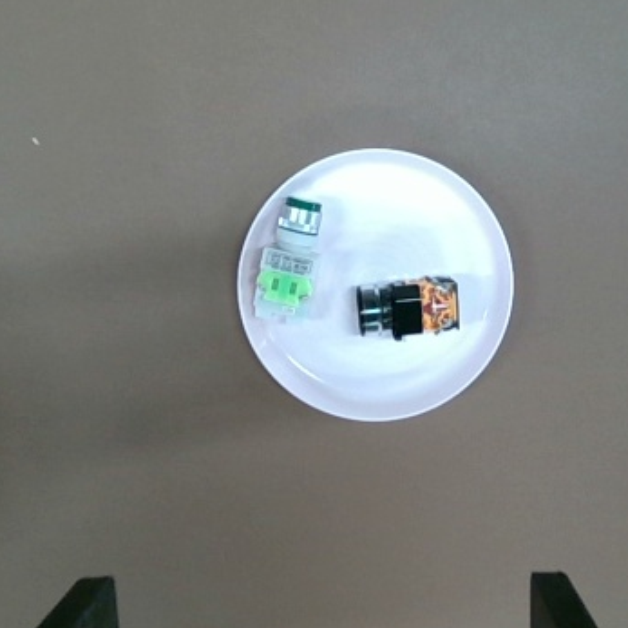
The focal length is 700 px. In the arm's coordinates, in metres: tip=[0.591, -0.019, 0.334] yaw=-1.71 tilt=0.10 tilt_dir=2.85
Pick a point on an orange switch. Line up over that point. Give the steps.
Orange switch: pixel (411, 308)
Going straight down, the gripper lands at: (355, 316)
Offset right in the image ≈ 0.037 m
Offset up in the image ≈ 0.010 m
Image right, in the arm's axes = (cos(yaw), sin(yaw)) = (cos(-1.71), sin(-1.71)) = (-0.139, -0.990)
Image up, in the arm's axes = (-sin(yaw), cos(yaw)) = (0.990, -0.139)
Move = offset right × image right + offset up × image up = 0.037 × (-0.139, -0.990) + 0.010 × (0.990, -0.139) = (0.005, -0.038) m
Target = tip + move = (0.591, -0.019) + (0.005, -0.038) = (0.596, -0.057) m
Distance to move = √(0.005² + (-0.038)²) = 0.038 m
Lined up to begin with (within 0.02 m)? 0.038 ≥ 0.02, so no
